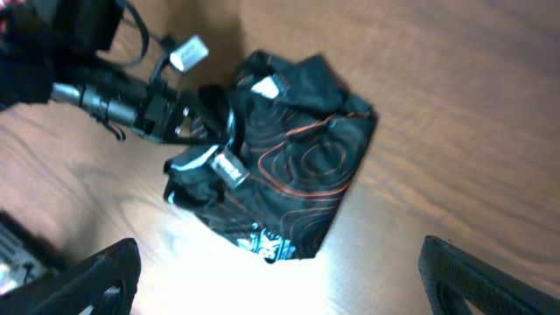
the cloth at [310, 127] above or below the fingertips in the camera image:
above
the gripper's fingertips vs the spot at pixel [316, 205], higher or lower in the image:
lower
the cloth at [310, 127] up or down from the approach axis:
down
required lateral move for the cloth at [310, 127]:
right
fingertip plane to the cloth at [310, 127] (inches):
10.0
